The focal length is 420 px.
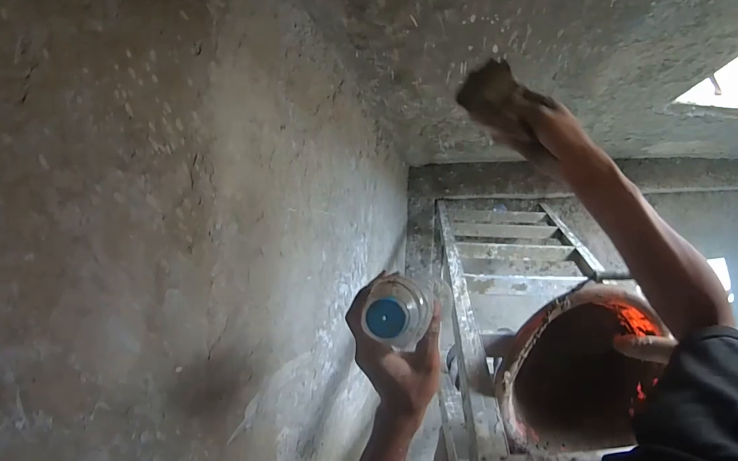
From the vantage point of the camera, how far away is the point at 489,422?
46.9cm

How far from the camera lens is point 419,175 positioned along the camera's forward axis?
2211 millimetres

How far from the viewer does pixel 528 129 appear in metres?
0.417

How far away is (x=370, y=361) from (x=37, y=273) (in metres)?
0.289

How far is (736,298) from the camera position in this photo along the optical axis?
5.834 ft

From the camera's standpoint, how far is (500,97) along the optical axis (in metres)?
0.430

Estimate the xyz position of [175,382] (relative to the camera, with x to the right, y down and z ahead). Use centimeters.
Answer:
(-19.5, 15.6, 36.9)

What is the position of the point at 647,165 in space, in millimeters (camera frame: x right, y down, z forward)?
(1530, -335, 1900)

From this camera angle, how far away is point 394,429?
0.379 meters

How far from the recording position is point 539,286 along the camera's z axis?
997 millimetres

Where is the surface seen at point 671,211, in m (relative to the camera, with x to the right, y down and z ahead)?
(1.735, -0.081, 1.933)

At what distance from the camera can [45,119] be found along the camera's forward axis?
21.0 cm

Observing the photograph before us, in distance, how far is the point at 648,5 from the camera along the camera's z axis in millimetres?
522

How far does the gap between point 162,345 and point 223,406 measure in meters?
0.152
